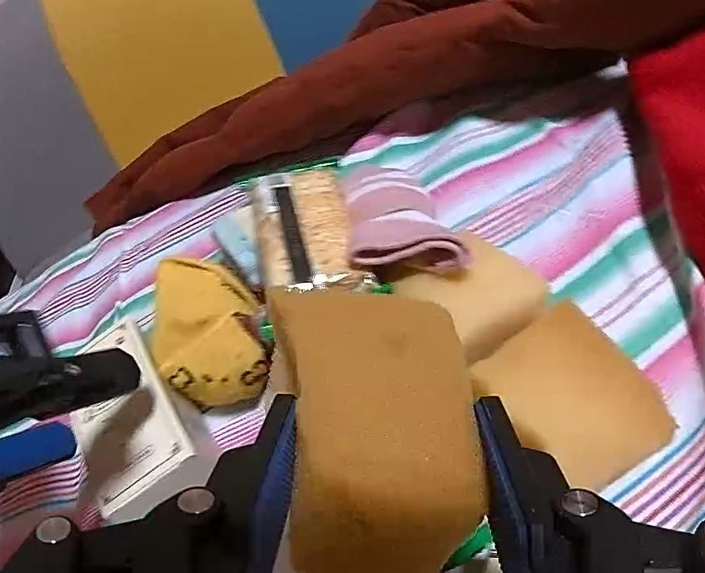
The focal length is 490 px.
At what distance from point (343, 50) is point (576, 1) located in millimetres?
169

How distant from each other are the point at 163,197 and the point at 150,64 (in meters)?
0.529

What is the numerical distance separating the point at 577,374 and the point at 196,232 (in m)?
0.300

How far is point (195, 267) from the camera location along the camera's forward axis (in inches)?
9.54

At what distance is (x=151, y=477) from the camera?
0.559 feet

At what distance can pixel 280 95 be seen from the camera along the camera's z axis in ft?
1.131

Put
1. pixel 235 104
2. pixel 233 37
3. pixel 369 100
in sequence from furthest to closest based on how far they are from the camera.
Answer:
pixel 233 37
pixel 235 104
pixel 369 100

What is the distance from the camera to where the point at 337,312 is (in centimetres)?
13.2

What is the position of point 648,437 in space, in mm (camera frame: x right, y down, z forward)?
(105, 55, 146)

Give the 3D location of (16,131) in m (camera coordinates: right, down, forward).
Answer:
(-0.689, -0.308, 0.787)

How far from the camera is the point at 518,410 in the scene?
162mm

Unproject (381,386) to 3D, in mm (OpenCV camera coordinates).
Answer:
(7, 23, 113)

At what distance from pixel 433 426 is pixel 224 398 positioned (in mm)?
145

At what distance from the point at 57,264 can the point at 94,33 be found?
0.566 metres

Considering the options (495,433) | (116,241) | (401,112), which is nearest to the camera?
(495,433)

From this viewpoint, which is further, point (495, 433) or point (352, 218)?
point (352, 218)

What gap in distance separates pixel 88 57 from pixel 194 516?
3.127 feet

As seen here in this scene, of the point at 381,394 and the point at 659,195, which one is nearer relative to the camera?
the point at 381,394

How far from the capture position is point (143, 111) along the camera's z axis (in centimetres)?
82.7

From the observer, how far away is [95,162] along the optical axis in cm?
85.6

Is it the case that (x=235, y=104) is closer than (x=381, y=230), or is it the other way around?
(x=381, y=230)

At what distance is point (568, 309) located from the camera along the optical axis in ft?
0.605

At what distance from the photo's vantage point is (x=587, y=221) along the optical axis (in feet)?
0.812
